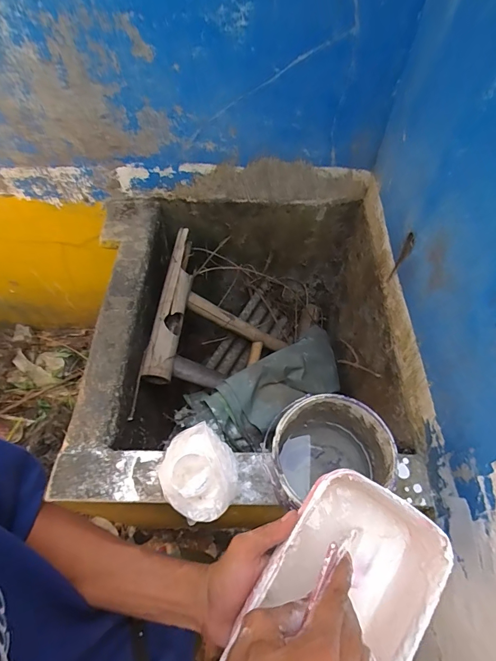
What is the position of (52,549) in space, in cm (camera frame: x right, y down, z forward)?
(-17.9, 20.0, 34.8)

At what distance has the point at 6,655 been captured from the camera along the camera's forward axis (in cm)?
25.1

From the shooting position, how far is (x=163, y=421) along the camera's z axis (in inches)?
46.26

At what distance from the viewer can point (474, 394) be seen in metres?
0.589

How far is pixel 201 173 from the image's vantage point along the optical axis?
1.100 metres

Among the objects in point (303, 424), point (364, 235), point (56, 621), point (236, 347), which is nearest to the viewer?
point (56, 621)

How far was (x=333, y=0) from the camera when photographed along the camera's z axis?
0.793m

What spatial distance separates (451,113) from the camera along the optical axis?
2.210 feet

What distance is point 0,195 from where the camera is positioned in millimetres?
1171

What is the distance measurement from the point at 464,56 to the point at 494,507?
705mm

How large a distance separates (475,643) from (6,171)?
1502 millimetres

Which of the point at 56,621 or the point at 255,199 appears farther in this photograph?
the point at 255,199

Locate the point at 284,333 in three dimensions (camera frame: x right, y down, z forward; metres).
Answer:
(0.159, 0.013, 1.647)

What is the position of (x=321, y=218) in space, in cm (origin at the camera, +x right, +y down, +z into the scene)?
(23.9, -36.4, 123.8)

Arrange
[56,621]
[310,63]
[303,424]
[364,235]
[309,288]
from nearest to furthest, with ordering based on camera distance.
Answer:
[56,621], [303,424], [310,63], [364,235], [309,288]

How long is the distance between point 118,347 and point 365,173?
834 mm

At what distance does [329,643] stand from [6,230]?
58.77 inches

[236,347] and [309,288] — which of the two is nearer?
[236,347]

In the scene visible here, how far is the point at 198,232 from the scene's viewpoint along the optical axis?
4.226 ft

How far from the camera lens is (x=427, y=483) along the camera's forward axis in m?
0.724

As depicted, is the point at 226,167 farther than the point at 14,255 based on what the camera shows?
No

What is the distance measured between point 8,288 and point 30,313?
0.189 m

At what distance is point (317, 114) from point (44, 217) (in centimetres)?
91.5
